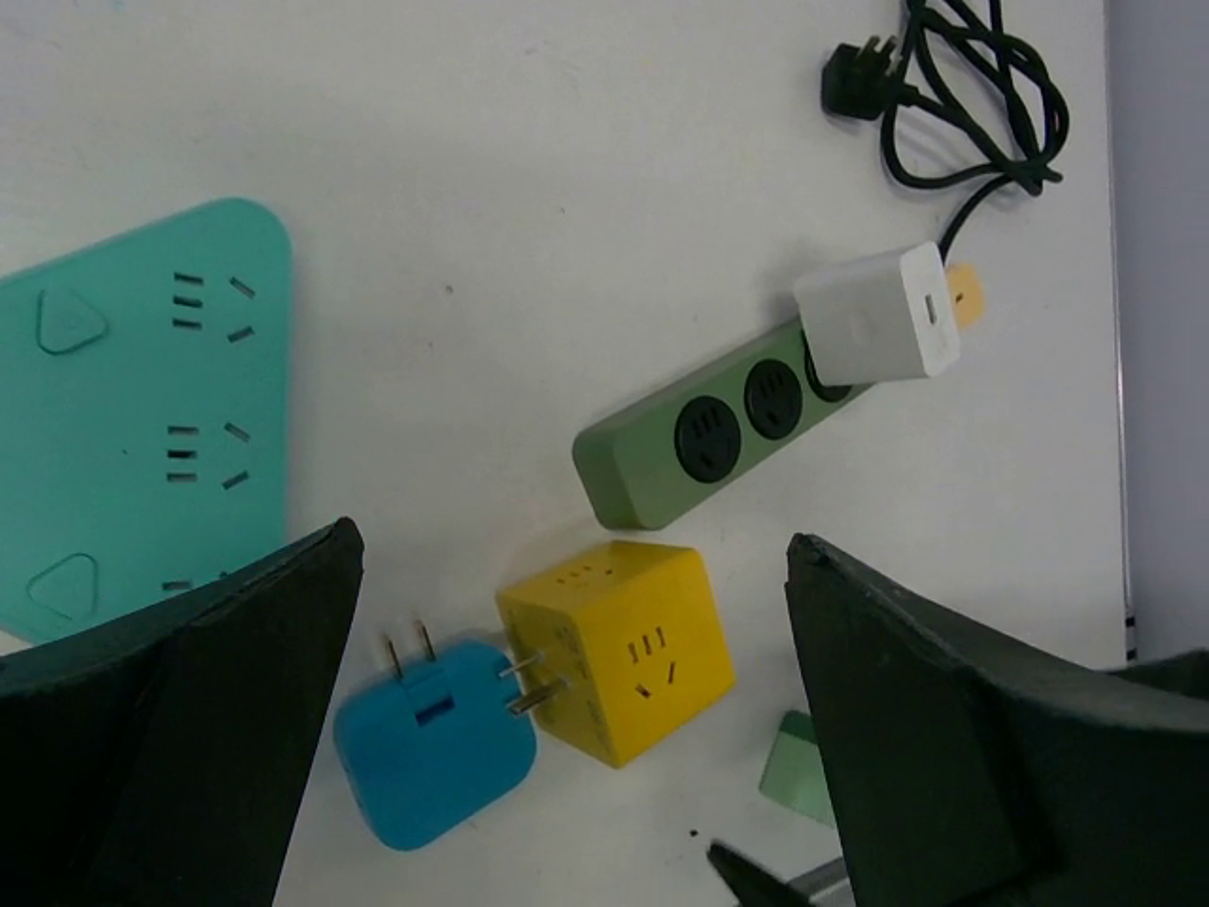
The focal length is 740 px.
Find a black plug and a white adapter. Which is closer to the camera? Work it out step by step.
Black plug: at (858, 74), depth ≈ 39.2 cm
White adapter: at (879, 320), depth ≈ 31.2 cm
Comparison: 31.2 < 39.2
Closer: white adapter
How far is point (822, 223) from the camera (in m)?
0.407
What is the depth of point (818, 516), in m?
0.398
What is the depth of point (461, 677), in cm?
26.3
